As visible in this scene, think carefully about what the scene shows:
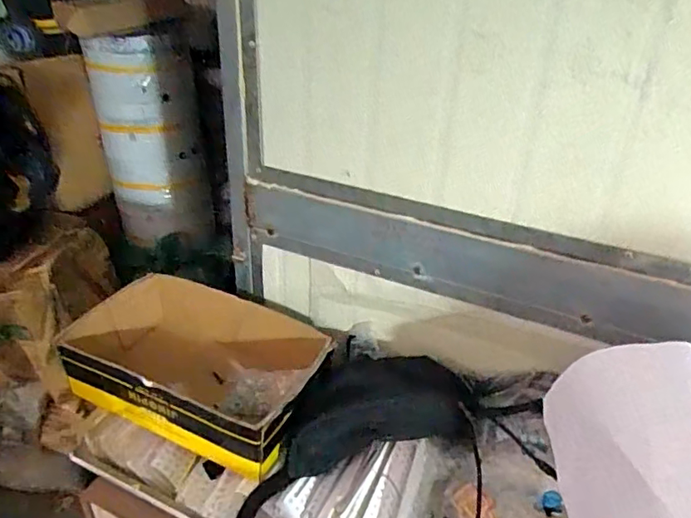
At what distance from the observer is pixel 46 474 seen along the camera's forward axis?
168.1cm

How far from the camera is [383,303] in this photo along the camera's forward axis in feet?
2.768

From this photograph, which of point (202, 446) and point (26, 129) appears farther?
point (26, 129)

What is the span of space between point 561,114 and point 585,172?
0.072 meters

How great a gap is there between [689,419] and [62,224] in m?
1.980

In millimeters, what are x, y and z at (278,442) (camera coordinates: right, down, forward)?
(-88, 241, 712)

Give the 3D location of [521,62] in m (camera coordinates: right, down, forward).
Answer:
(0.193, -0.214, 0.592)

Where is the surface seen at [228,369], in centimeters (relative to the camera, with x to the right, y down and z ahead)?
(-19.4, 18.5, 90.4)

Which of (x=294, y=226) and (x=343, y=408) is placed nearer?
(x=343, y=408)

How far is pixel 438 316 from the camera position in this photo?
80.5cm

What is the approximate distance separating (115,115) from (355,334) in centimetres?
153.0

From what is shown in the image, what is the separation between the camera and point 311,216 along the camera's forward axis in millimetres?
847

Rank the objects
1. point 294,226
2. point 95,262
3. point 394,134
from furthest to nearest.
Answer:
1. point 95,262
2. point 294,226
3. point 394,134

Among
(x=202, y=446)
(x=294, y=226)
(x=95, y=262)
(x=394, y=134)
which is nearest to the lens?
(x=394, y=134)

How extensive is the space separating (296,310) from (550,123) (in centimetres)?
52.1

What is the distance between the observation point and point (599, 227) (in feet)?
2.124

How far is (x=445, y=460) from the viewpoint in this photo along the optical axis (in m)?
0.738

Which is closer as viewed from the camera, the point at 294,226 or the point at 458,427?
the point at 458,427

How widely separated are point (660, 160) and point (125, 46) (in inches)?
72.60

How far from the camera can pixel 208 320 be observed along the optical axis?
3.108ft

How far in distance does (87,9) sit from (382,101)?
1.915 metres

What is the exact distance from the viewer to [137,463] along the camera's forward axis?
2.593 ft

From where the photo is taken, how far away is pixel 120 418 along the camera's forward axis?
808 millimetres
